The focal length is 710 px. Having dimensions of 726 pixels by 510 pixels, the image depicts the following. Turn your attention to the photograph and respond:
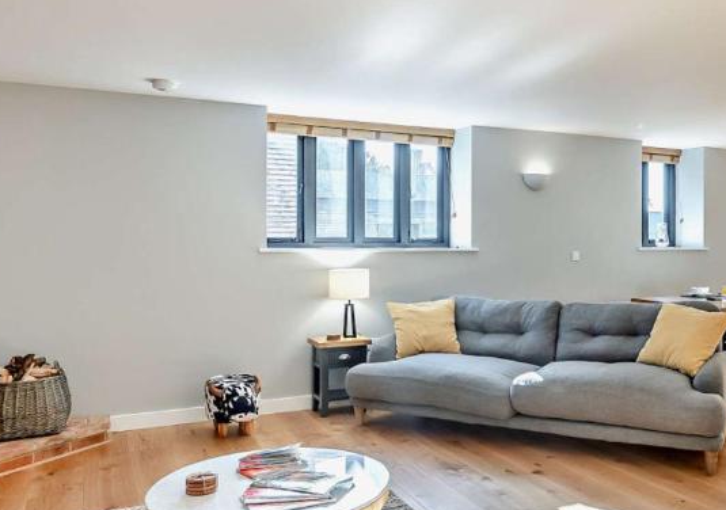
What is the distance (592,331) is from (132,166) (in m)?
3.39

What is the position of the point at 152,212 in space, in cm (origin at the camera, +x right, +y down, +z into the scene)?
(-143, -30, 528)

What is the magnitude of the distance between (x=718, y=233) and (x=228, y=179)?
16.8 feet

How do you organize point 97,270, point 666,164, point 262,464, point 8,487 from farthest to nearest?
point 666,164, point 97,270, point 8,487, point 262,464

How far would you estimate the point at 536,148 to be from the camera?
641 cm

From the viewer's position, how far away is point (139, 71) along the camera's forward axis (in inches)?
178

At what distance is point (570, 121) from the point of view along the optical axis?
5884 millimetres

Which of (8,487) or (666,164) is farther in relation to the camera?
(666,164)

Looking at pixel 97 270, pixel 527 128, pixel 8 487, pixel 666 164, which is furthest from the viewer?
pixel 666 164

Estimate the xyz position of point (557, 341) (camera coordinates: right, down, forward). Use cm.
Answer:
(140, 62, 496)

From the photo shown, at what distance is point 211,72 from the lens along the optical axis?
4519 millimetres

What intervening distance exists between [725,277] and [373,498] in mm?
6210

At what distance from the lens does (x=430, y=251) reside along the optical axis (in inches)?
237

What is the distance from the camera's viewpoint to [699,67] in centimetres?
397

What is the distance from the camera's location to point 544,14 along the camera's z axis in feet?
10.4

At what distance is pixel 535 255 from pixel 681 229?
218 centimetres

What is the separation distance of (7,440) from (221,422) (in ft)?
3.92

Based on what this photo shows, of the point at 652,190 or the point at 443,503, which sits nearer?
the point at 443,503

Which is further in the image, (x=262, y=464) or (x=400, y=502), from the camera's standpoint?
(x=400, y=502)

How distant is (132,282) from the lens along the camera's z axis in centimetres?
524

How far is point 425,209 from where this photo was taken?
6362 millimetres

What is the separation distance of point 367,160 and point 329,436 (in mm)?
2390

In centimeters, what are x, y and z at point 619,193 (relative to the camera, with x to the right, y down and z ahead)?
(257, -62, 680)
